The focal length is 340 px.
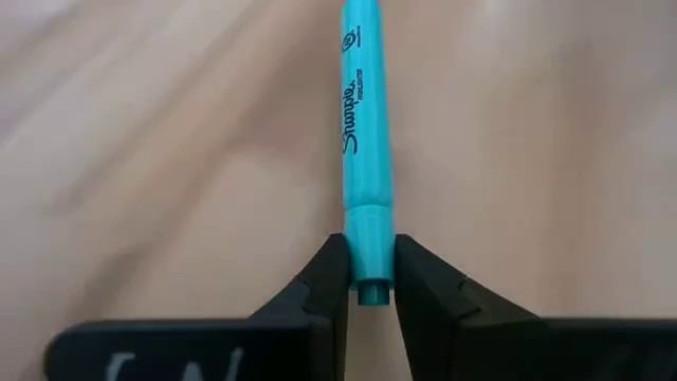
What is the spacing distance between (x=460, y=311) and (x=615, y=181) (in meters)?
0.14

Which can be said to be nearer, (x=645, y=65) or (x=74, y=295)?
(x=74, y=295)

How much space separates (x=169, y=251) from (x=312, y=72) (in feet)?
0.31

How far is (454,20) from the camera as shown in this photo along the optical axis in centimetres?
18.4

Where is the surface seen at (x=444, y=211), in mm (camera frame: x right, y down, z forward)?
(40, 7, 134)

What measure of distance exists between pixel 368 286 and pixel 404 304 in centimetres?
1.2

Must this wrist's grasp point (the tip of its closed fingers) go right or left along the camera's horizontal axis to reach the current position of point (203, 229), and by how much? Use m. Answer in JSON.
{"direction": "left", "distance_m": 0.057}

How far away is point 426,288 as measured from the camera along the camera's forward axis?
71mm

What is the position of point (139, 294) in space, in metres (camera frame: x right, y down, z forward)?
(-0.062, 0.031, 0.104)

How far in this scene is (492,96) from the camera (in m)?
0.17

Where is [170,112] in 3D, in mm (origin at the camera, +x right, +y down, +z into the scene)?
(-66, -32, 132)

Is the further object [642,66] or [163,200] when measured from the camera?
[642,66]

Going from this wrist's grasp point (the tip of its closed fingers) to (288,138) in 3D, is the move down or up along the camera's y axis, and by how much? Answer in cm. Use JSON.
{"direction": "up", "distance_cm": 4.1}

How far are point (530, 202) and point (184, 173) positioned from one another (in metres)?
0.14

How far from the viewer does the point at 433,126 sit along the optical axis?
151mm

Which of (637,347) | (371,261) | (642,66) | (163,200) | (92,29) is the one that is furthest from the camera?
(642,66)

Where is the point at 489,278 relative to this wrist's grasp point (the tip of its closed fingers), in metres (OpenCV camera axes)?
(0.044, 0.012, 0.016)

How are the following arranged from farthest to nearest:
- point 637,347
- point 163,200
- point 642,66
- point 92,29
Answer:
1. point 642,66
2. point 92,29
3. point 163,200
4. point 637,347

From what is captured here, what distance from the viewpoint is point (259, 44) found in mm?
154

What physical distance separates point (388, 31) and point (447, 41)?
32mm

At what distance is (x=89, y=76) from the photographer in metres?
0.13

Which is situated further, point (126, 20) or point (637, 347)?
point (126, 20)

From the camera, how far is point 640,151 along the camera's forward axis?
0.17m

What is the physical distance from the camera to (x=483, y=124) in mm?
156

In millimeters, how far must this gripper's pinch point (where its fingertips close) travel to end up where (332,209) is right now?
25

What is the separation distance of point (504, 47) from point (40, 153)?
0.21 m

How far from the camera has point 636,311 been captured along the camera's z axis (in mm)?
130
